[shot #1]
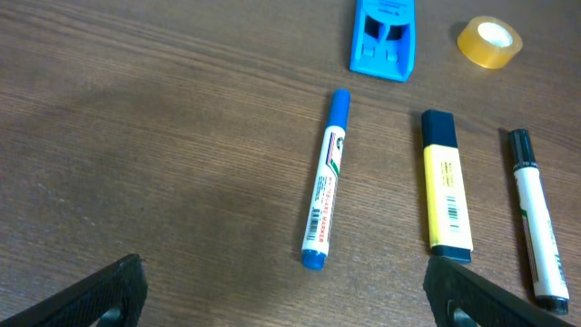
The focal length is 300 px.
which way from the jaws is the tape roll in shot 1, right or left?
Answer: right
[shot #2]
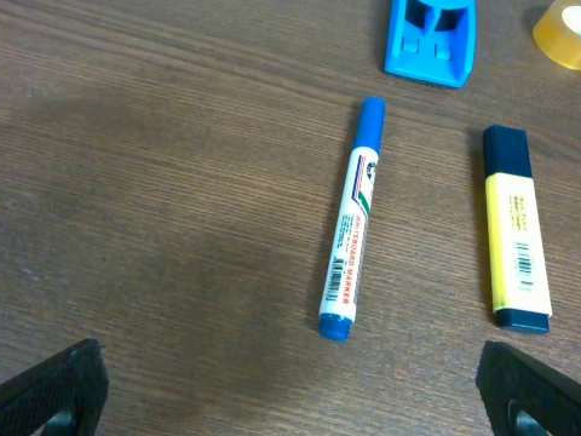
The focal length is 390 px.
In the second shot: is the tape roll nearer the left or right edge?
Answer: right
